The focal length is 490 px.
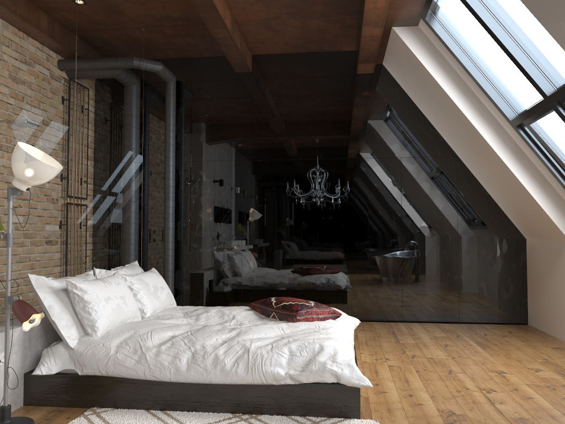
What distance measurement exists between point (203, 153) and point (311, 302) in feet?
10.2

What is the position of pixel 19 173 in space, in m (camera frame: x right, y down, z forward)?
(-1.41, -0.21, 2.63)

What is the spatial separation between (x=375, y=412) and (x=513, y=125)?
10.0ft

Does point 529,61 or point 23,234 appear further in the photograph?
point 529,61

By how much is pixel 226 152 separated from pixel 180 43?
1413mm

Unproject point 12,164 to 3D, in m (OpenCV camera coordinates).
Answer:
(-1.45, -0.25, 2.63)

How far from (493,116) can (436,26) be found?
1.05 m

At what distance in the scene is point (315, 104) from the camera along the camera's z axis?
6.17 meters

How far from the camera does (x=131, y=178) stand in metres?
5.17

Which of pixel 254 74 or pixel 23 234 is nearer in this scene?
pixel 23 234

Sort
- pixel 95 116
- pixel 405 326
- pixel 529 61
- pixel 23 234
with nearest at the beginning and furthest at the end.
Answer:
pixel 23 234 < pixel 529 61 < pixel 95 116 < pixel 405 326

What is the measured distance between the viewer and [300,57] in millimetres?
6215

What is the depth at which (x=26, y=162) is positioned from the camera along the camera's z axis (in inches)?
102

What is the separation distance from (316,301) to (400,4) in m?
3.46

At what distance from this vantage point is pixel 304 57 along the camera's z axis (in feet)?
20.4

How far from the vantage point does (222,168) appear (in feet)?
20.6

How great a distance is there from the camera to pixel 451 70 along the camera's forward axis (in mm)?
4919

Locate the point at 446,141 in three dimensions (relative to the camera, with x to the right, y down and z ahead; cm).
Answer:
(199, -86, 594)

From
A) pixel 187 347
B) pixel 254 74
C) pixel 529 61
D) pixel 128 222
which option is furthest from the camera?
pixel 254 74

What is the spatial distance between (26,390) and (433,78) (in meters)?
4.41

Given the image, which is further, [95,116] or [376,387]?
[95,116]

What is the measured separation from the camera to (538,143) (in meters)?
4.49

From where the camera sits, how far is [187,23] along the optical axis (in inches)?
210
